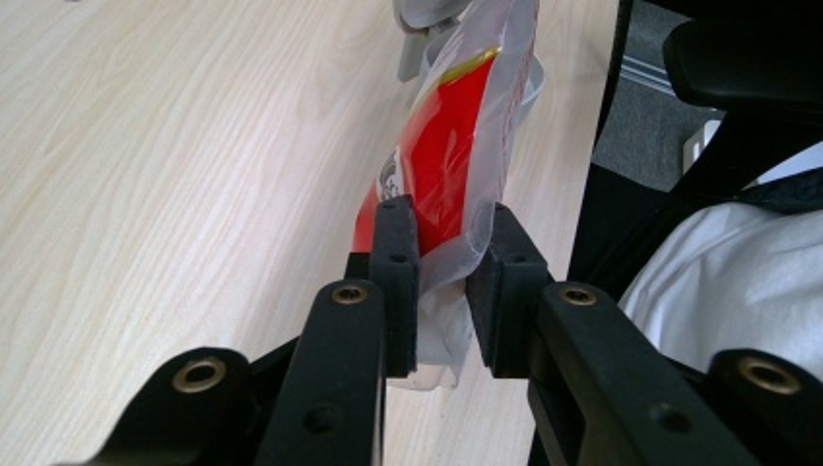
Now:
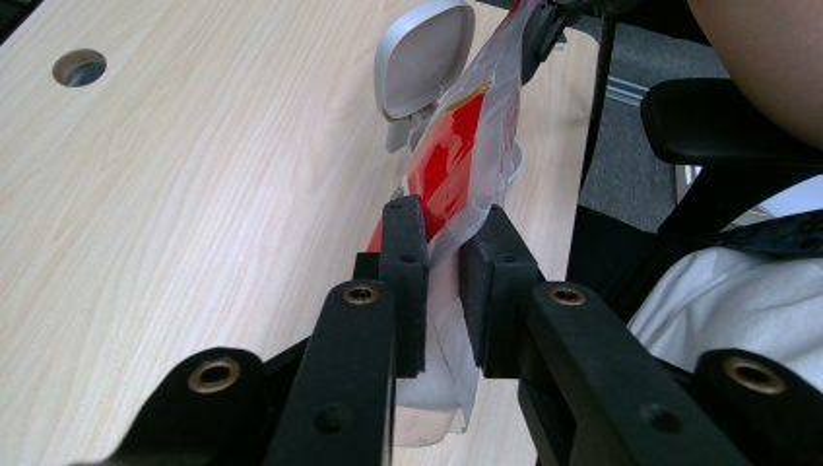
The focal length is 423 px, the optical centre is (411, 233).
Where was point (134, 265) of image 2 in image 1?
[130, 182]
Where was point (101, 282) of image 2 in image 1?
[95, 197]
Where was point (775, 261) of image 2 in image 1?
[793, 213]
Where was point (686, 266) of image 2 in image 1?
[697, 221]
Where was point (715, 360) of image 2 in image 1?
on the gripper
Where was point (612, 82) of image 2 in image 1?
[624, 60]
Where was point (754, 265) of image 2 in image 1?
[770, 218]
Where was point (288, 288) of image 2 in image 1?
[290, 214]
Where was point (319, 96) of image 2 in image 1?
[329, 25]
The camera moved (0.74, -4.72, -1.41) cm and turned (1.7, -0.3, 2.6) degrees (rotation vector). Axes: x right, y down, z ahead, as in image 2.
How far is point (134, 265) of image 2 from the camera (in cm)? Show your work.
Match in image 1: (130, 182)
Lens distortion: small
With the camera's turn undone = (130, 182) rotated by (-1.7, 0.3, -2.6) degrees = (132, 207)
Parallax in y = 207 - 265 = -58 px
Pixels from centre = 207 - 233 = -26 px
Depth = (focal length * move down - pixels from centre * move ahead) / parallax = (423 * (-4.72) - (-26) * (-1.41)) / (-58) = (-1996.56 - 36.66) / (-58) = -2033.22 / (-58) = 35.1 cm
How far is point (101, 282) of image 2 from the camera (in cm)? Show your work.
Match in image 1: (95, 197)
Lens distortion: small
With the camera's turn undone = (95, 197) rotated by (-1.7, 0.3, -2.6) degrees = (98, 224)
Parallax in y = 224 - 282 = -58 px
Pixels from centre = 224 - 233 = -9 px
Depth = (focal length * move down - pixels from centre * move ahead) / parallax = (423 * (-4.72) - (-9) * (-1.41)) / (-58) = (-1996.56 - 12.69) / (-58) = -2009.25 / (-58) = 34.6 cm
